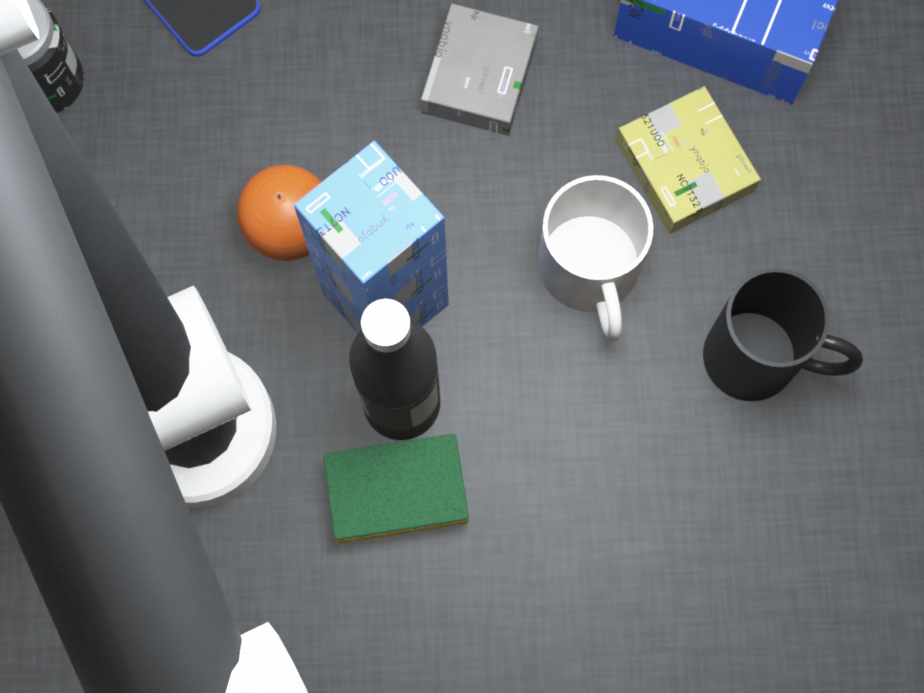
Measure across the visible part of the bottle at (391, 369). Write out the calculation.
Physical size: about 5.8 cm
Edge pixels: (352, 375), (437, 364)
Size in the image = sqrt((437 - 352)^2 + (375 - 364)^2) = 86 px
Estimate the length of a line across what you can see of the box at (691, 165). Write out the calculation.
Physical size: about 9.3 cm
Edge pixels: (658, 108), (717, 210)
Size in the image = sqrt((717 - 658)^2 + (210 - 108)^2) = 118 px
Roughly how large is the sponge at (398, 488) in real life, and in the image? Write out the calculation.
Physical size: about 10.0 cm
Edge pixels: (328, 499), (462, 478)
Size in the image = sqrt((462 - 328)^2 + (499 - 478)^2) = 136 px
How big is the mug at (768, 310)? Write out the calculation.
Physical size: about 8.5 cm
Edge pixels: (756, 271), (790, 381)
Size in the image = sqrt((790 - 756)^2 + (381 - 271)^2) = 115 px
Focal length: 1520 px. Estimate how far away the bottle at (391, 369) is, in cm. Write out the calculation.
Distance = focal length * physical size / size in the image = 1520 * 5.8 / 86 = 102.5 cm
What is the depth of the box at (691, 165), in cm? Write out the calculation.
Distance = focal length * physical size / size in the image = 1520 * 9.3 / 118 = 119.8 cm
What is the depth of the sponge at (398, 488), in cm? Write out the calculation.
Distance = focal length * physical size / size in the image = 1520 * 10.0 / 136 = 111.8 cm
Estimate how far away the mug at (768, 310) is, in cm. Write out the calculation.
Distance = focal length * physical size / size in the image = 1520 * 8.5 / 115 = 112.3 cm
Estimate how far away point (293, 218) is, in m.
1.142
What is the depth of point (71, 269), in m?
0.616
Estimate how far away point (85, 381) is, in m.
0.611
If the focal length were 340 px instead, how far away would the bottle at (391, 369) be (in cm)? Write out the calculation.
Distance = focal length * physical size / size in the image = 340 * 5.8 / 86 = 22.9 cm
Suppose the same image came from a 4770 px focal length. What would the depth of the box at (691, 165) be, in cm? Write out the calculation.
Distance = focal length * physical size / size in the image = 4770 * 9.3 / 118 = 375.9 cm
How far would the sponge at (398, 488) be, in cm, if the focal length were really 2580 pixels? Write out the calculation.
Distance = focal length * physical size / size in the image = 2580 * 10.0 / 136 = 189.7 cm
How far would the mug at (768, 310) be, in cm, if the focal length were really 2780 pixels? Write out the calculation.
Distance = focal length * physical size / size in the image = 2780 * 8.5 / 115 = 205.5 cm
